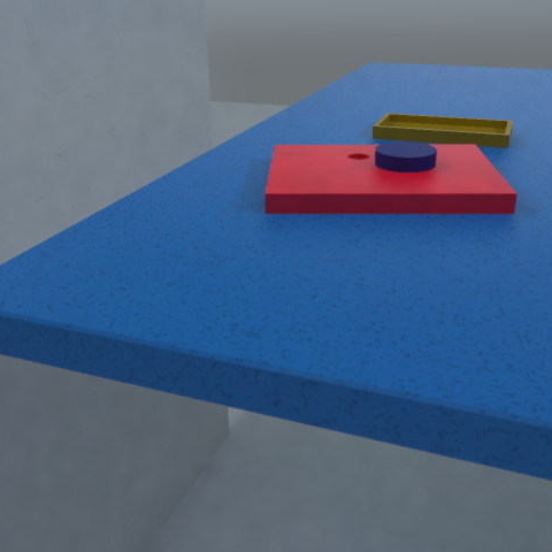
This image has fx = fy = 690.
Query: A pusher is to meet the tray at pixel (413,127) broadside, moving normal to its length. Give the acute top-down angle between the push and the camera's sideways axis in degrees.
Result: about 69°
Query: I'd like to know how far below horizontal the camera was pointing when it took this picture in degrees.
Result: about 25°
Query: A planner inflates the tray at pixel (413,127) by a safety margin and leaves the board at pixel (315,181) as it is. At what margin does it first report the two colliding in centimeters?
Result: about 5.5 cm
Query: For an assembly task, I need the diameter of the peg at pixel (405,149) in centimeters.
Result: about 5.0 cm
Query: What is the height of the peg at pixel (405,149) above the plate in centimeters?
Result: about 1.3 cm
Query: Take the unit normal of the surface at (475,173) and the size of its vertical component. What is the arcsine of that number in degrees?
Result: about 90°
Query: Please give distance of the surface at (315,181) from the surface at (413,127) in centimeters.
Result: about 25.0 cm
